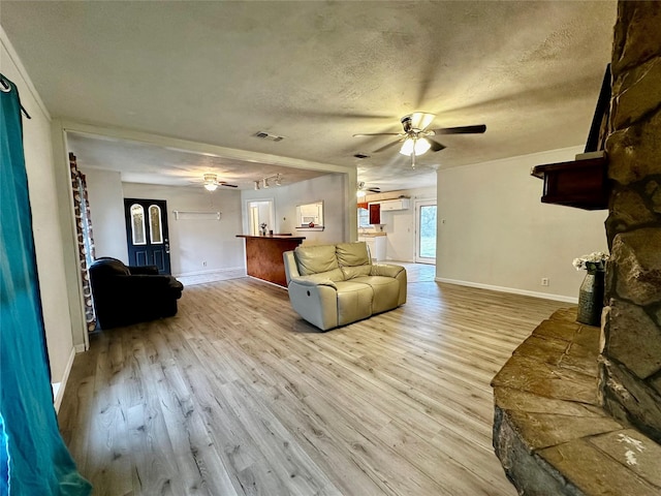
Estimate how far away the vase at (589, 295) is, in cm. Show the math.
Endpoints: (595, 271), (589, 325)
Actual size ≈ 36.1 cm
Size in pixels = √((595 − 589)² + (325 − 271)²) = 54 px
Focal length ≈ 280 px
Distance from the camera = focal length × actual size / size in pixels = 280 × 36.1 / 54 = 187.2 cm
